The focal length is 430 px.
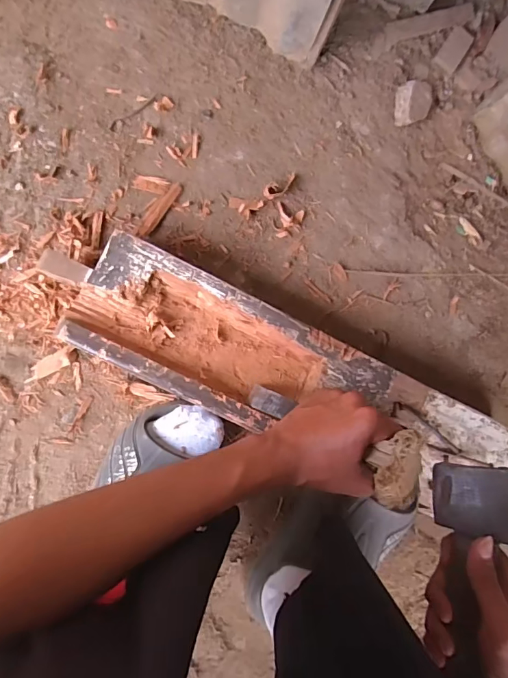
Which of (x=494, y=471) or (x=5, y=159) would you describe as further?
(x=5, y=159)

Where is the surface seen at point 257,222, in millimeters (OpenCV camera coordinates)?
(4, -145, 534)

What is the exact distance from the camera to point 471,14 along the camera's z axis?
21.68 inches

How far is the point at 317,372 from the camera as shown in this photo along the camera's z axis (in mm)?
498

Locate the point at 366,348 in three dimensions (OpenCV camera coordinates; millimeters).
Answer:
(147, 12, 558)

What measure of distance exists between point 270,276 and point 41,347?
0.288 metres

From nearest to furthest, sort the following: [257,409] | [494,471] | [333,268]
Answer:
[494,471] < [257,409] < [333,268]

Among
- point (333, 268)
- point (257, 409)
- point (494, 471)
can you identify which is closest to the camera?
point (494, 471)

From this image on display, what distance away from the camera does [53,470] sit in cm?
51.5

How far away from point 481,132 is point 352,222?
224 millimetres

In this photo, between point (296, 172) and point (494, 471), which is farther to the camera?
point (296, 172)

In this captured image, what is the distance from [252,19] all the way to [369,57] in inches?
6.30

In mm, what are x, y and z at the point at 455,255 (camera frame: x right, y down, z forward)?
(275, -114, 583)

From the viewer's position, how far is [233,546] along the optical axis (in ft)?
1.788

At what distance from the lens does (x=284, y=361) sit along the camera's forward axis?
20.09 inches

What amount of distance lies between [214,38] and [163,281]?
306 mm

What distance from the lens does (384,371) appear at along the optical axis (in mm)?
500

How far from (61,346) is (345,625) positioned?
41.2cm

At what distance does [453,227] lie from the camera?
1.916ft

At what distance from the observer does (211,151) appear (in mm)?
525

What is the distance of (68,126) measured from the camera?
0.499 metres

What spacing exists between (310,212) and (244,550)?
0.436 metres
